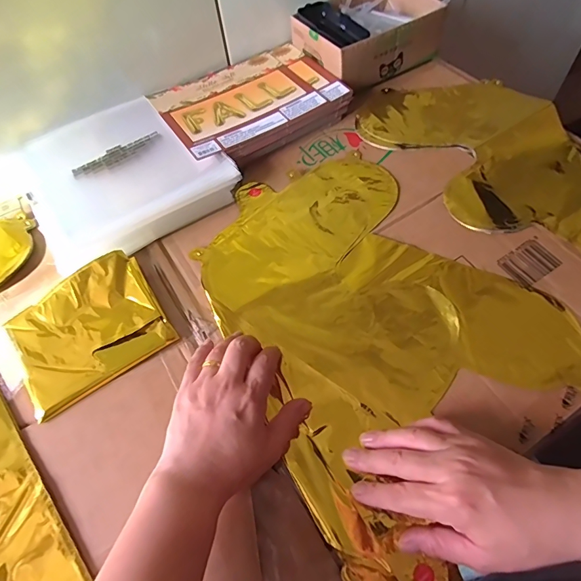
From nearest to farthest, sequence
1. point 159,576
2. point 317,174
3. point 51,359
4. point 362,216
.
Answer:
point 159,576, point 51,359, point 362,216, point 317,174

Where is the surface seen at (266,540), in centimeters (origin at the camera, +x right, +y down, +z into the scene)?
(-1.9, 19.4, 31.7)

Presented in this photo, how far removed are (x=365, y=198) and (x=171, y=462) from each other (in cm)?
34.4

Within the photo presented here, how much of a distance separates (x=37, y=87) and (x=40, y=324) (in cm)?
29.5

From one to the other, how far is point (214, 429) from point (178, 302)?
6.63 inches

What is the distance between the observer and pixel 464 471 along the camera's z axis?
278 millimetres

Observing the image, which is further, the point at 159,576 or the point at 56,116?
the point at 56,116

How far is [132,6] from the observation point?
50.5 cm

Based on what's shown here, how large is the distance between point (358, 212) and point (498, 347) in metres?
0.204

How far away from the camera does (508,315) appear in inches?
15.64

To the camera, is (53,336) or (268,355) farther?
(53,336)

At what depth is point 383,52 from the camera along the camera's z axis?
56.4cm

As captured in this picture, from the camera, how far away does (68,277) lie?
0.432 metres

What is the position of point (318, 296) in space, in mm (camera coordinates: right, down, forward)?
(28, 6, 417)

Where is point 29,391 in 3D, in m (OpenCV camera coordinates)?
(-0.246, 0.095, 0.385)

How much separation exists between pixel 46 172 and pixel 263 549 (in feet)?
1.595

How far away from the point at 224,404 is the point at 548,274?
352mm

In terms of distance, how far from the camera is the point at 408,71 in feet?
2.004

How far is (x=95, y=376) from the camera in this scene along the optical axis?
1.265 feet

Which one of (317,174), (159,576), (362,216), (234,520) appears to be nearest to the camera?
(159,576)

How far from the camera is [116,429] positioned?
368 millimetres

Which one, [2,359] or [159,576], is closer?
[159,576]

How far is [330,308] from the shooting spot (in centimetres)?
40.9
